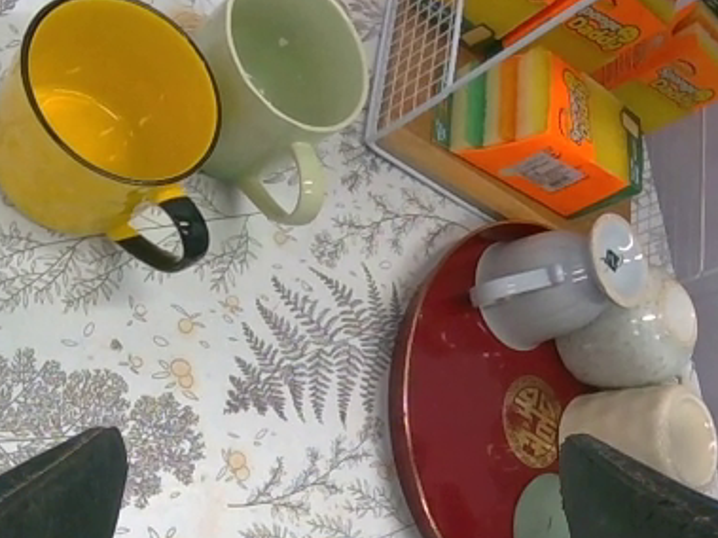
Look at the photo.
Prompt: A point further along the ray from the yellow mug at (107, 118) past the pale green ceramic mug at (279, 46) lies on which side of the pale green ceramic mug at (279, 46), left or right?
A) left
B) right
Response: B)

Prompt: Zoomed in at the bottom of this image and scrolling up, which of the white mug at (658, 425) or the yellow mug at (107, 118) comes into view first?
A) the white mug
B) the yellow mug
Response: A)

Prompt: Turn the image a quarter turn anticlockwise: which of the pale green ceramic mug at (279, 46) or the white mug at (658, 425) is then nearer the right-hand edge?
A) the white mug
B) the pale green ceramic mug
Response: A)

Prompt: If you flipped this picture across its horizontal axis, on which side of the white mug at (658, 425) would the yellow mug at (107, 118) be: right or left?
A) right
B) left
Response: B)

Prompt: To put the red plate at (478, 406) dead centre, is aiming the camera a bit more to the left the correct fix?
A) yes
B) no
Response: B)

